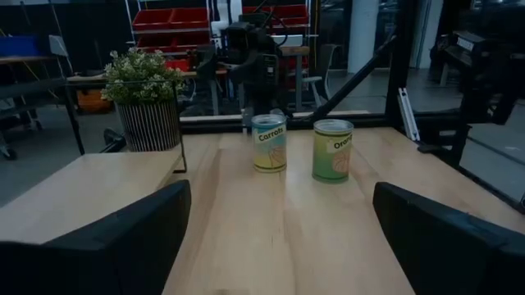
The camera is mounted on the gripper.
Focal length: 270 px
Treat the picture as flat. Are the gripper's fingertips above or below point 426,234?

Above.

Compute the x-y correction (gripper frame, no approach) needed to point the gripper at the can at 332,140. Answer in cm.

Right 10.2 cm, then down 8.1 cm.

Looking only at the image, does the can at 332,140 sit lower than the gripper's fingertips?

No.

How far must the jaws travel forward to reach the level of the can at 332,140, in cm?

32.4 cm.

